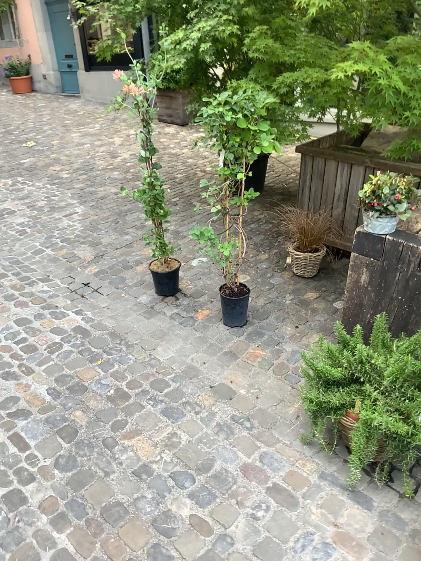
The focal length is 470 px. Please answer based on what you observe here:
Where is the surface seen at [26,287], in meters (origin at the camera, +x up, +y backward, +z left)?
(-0.09, -3.16, 1.24)

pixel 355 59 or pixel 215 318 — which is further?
pixel 215 318

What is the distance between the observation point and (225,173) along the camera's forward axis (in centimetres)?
234

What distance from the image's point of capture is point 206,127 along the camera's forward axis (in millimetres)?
2227

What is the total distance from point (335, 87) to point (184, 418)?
1.93 meters

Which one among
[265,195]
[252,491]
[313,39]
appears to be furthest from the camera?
[265,195]

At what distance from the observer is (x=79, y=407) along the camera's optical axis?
2.11 meters

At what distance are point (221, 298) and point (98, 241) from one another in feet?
5.21

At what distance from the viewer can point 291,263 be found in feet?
10.4

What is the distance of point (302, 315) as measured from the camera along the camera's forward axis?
2.81 meters

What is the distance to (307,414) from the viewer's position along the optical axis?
1.92m

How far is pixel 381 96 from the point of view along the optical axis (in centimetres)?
240

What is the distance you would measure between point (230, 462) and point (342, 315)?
87cm

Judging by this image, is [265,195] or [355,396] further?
[265,195]

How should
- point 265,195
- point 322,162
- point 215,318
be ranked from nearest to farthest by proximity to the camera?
point 215,318, point 322,162, point 265,195

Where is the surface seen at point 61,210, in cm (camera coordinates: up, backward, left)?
(61, -446, 142)

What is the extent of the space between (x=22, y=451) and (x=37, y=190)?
3.61m

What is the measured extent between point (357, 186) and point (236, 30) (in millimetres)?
1363

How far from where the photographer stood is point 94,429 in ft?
6.54

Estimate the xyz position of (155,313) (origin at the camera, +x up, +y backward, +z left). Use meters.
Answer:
(-0.24, -2.87, 0.33)

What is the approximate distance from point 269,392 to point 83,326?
3.82ft

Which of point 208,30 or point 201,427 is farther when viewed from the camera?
point 208,30

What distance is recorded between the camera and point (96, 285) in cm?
319
